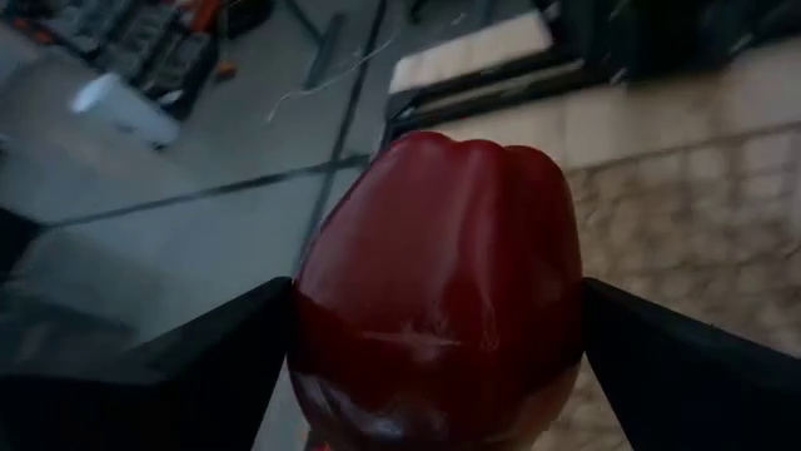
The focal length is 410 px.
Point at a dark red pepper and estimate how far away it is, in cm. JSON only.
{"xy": [437, 282], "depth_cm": 8.1}
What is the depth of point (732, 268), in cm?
32.2
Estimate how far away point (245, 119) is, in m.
2.897
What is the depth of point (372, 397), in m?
0.084
